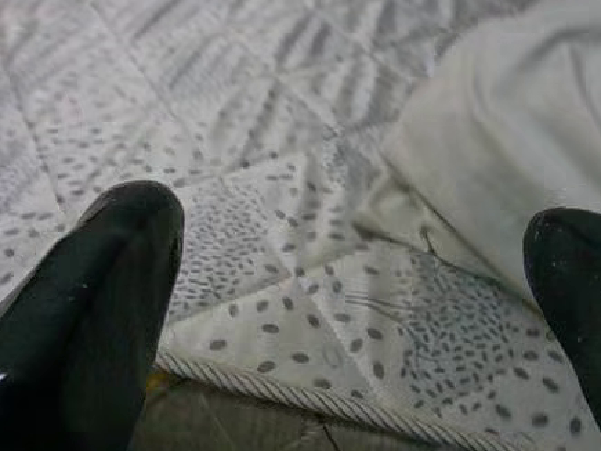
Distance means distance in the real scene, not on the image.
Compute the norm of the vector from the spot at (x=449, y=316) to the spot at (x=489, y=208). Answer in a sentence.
The estimated distance from the spot at (x=489, y=208) to the spot at (x=449, y=316) is 2.6 inches.
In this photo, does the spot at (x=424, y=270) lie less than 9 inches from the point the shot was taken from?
No
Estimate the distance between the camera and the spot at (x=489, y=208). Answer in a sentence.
Along the camera's viewing axis, the spot at (x=489, y=208) is 11.3 inches out.
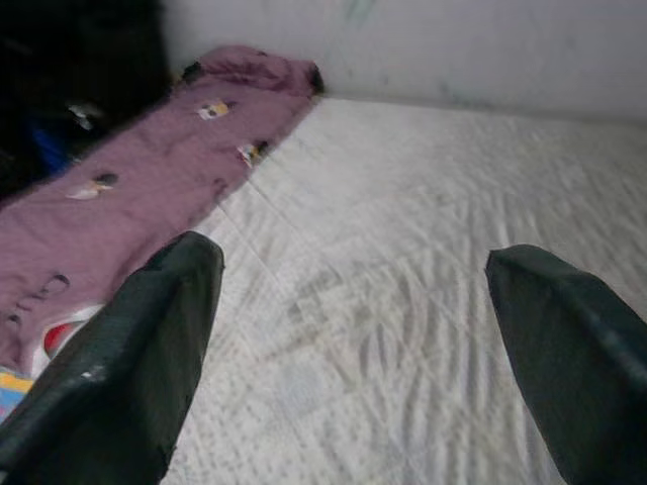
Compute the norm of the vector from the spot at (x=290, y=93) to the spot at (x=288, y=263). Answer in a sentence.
The estimated distance from the spot at (x=288, y=263) to the spot at (x=290, y=93) is 30.3 inches.
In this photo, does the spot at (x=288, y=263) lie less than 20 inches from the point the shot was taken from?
No
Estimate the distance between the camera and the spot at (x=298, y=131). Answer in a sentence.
Along the camera's viewing axis, the spot at (x=298, y=131) is 46.7 inches out.
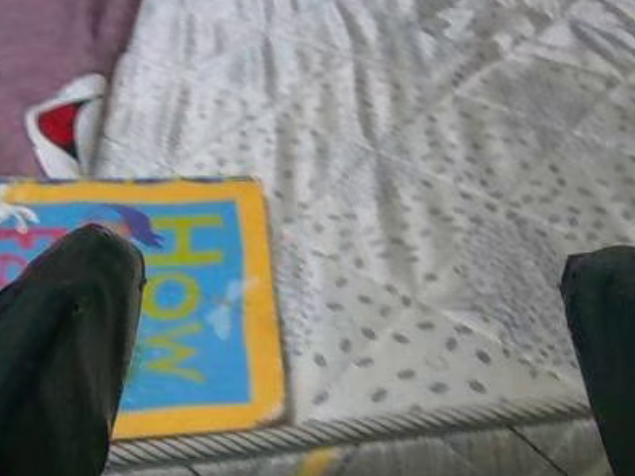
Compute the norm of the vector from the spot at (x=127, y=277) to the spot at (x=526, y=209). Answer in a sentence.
The estimated distance from the spot at (x=526, y=209) to the spot at (x=127, y=277) is 14.3 inches.
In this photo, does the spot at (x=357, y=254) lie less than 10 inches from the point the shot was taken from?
No
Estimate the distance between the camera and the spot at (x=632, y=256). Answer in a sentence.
Along the camera's viewing axis, the spot at (x=632, y=256) is 3.7 inches out.
